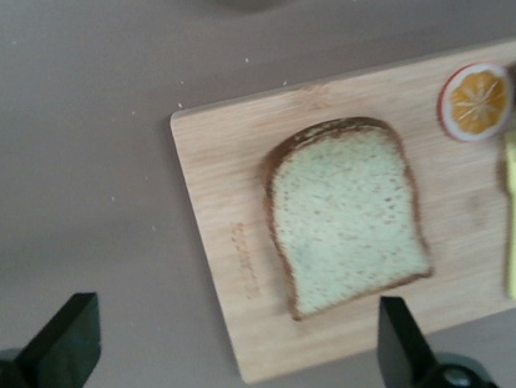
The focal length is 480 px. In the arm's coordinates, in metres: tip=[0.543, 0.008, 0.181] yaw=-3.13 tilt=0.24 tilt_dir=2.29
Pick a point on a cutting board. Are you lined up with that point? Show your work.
Cutting board: pixel (223, 140)
Where the gripper would land: (215, 147)
Gap right in the image ≈ 0.005 m
Gap up in the image ≈ 0.005 m
Image right, in the arm's axes = (cos(yaw), sin(yaw)) = (cos(-3.13), sin(-3.13)) = (-1.000, -0.012)
Image up, in the arm's axes = (-sin(yaw), cos(yaw)) = (0.012, -1.000)
Move = gap right · image right + gap up · image up = 0.005 · (-1.000, -0.012) + 0.005 · (0.012, -1.000) = (-0.005, -0.005) m
Target = tip + move = (0.543, 0.008) + (-0.005, -0.005) = (0.538, 0.003) m
Distance to move = √((-0.005)² + (-0.005)²) = 0.007 m
Lined up (within 0.02 m)? 0.007 < 0.02, so yes
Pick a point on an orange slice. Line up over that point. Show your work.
Orange slice: pixel (477, 96)
Where the gripper would land: (215, 147)
Gap right in the image ≈ 0.186 m
Gap up in the image ≈ 0.028 m
Image right, in the arm's axes = (cos(yaw), sin(yaw)) = (cos(-3.13), sin(-3.13)) = (-1.000, -0.012)
Image up, in the arm's axes = (-sin(yaw), cos(yaw)) = (0.012, -1.000)
Move = gap right · image right + gap up · image up = 0.186 · (-1.000, -0.012) + 0.028 · (0.012, -1.000) = (-0.186, -0.030) m
Target = tip + move = (0.543, 0.008) + (-0.186, -0.030) = (0.357, -0.022) m
Distance to move = √((-0.186)² + (-0.030)²) = 0.188 m
Lined up before moving (within 0.02 m)? 0.188 ≥ 0.02, so no
